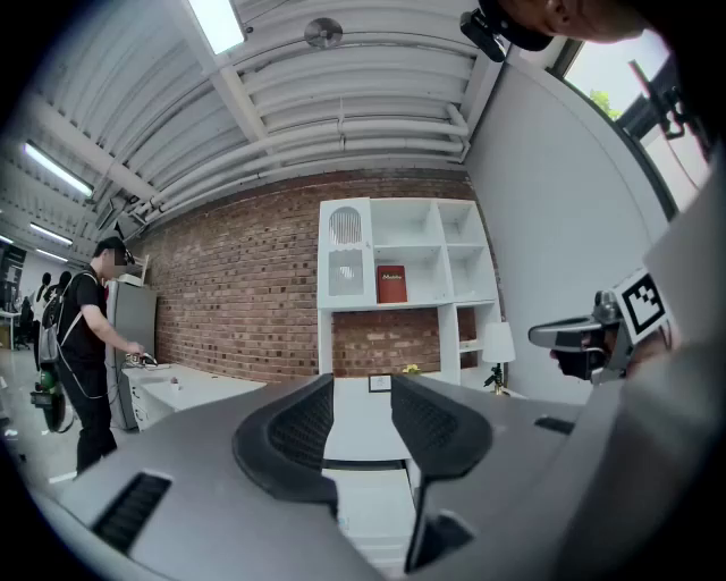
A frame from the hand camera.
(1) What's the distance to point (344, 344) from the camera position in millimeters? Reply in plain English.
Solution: As far as I can tell, point (344, 344) is 1128 millimeters from the camera.
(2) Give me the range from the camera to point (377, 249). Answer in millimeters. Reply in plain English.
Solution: The camera's distance to point (377, 249) comes out to 943 millimeters.
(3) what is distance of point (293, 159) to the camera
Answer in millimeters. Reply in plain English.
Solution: From the lens, point (293, 159) is about 1326 millimeters away.
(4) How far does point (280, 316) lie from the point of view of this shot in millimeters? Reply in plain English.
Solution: The depth of point (280, 316) is 1194 millimeters.
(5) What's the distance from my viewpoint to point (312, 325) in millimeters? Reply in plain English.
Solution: Along the camera's viewing axis, point (312, 325) is 1167 millimeters out.
